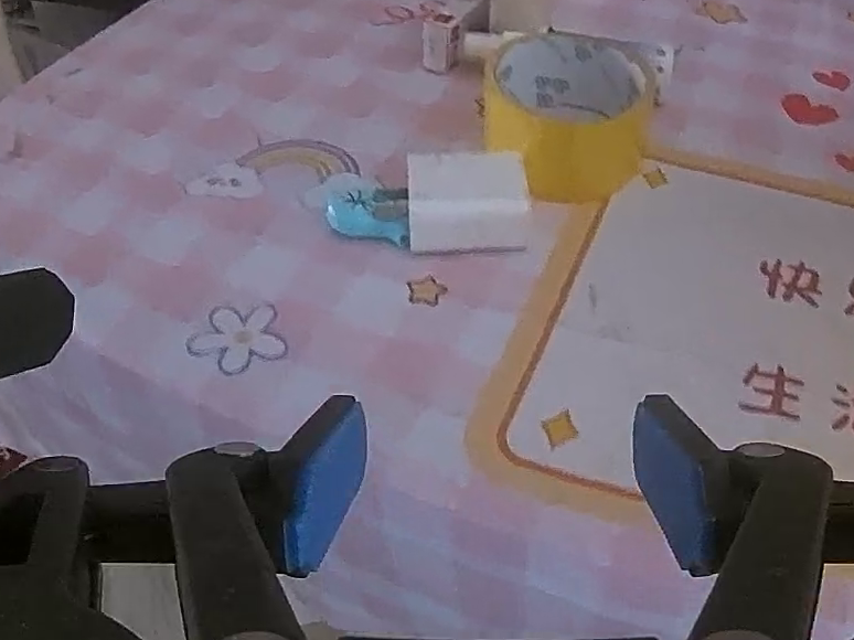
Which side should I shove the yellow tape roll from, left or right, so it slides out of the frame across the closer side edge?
left
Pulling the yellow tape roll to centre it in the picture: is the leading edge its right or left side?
left
